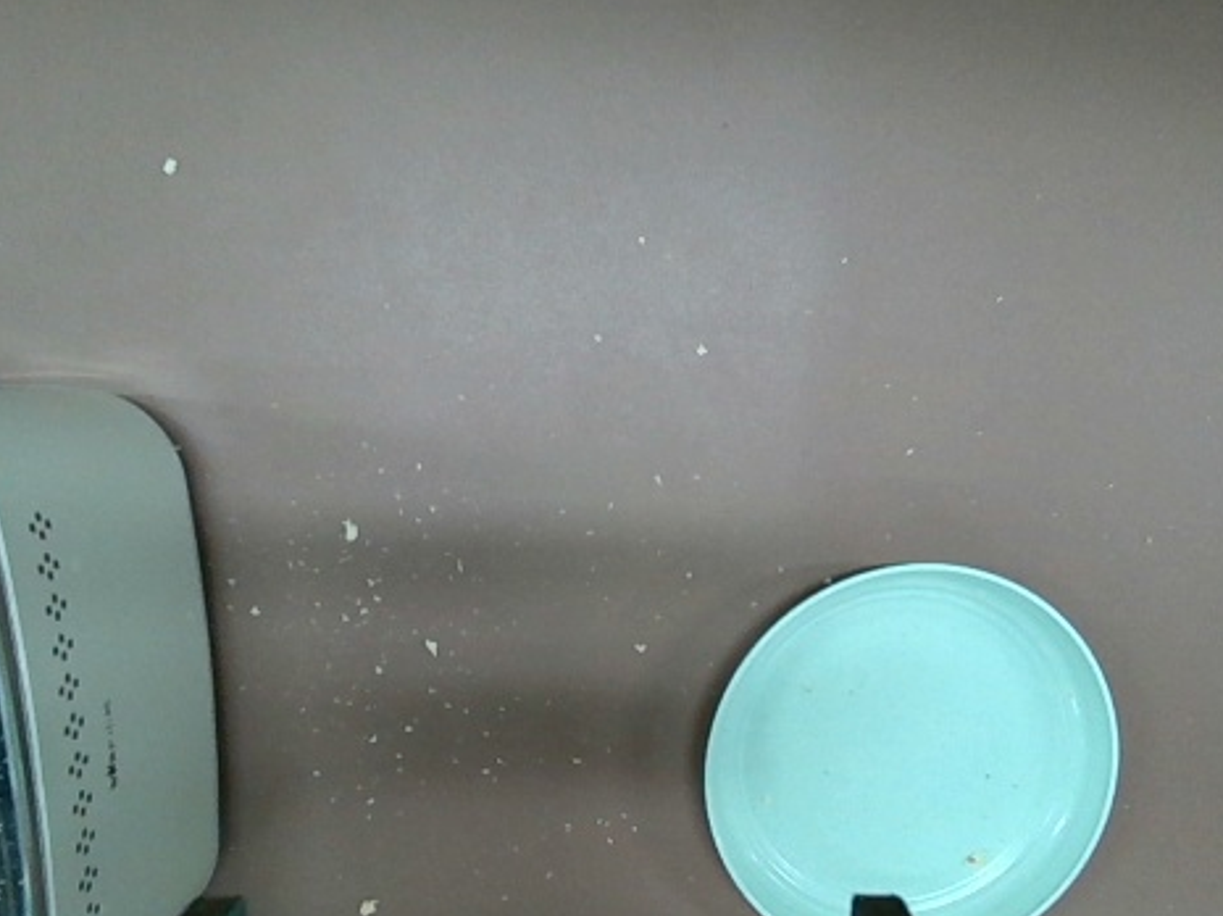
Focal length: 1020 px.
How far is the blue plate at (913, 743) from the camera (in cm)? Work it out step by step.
True size: about 19.9 cm
Edges: (709, 756), (1116, 766)
Size in the image = sqrt((1116 - 709)^2 + (766 - 756)^2) = 407 px
Distance from the camera = focal length * true size / size in the image = 1020 * 19.9 / 407 = 49.9 cm
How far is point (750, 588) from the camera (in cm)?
48.7
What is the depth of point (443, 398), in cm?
46.6
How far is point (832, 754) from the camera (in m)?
0.496
